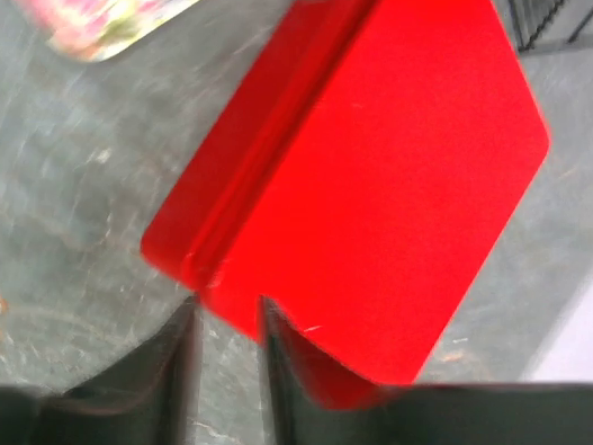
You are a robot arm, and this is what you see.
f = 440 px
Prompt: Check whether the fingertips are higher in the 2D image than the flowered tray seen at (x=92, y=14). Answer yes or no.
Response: No.

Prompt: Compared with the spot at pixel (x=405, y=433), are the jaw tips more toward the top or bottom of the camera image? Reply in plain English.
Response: The jaw tips are closer to the top edge than the spot at pixel (x=405, y=433).

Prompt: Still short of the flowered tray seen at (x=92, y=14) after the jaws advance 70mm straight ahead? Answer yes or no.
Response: Yes

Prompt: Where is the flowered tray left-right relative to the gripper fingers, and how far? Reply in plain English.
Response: The side-to-side move that centers the gripper on the flowered tray is 65mm left.

